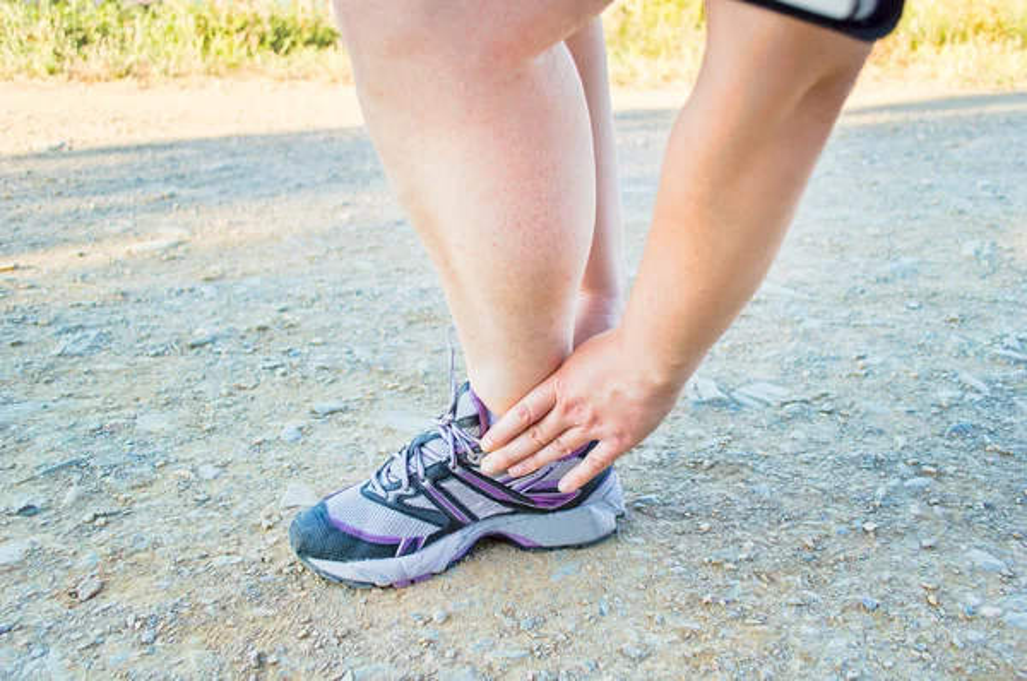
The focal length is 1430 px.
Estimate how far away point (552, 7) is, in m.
0.903
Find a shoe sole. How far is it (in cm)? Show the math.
Position in the image: (502, 527)
Endpoints: (314, 572), (622, 507)
Size in pixels = √((622 − 314)² + (572 − 507)²) = 315 px
True size ≈ 25.2 cm
Distance from the camera = focal length × true size ÷ size in pixels = 1430 × 25.2 ÷ 315 = 114.4 cm
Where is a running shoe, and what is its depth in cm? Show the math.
Position in the image: (447, 509)
Endpoints: (290, 536), (618, 481)
Size in pixels = √((618 − 290)² + (536 − 481)²) = 333 px
True size ≈ 26.3 cm
Distance from the camera = focal length × true size ÷ size in pixels = 1430 × 26.3 ÷ 333 = 112.9 cm
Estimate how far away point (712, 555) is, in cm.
113.6
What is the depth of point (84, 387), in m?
1.411
